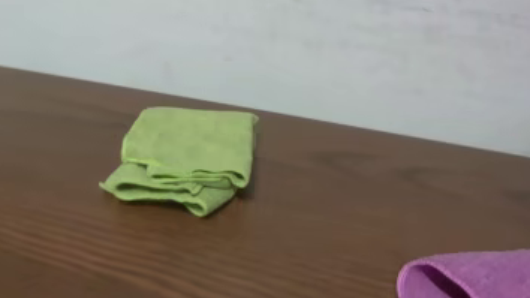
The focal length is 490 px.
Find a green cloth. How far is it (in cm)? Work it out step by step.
Position in the image: (187, 147)
Edge pixels: (122, 153), (250, 167)
Size in the image = √((250 − 122)² + (167 − 153)²) = 129 px
Real size ≈ 11.6 cm
Distance from the camera = focal length × real size / size in the image = 490 × 11.6 / 129 = 44.1 cm
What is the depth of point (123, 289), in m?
0.345
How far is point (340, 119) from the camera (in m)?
0.630
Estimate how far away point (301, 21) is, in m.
0.589
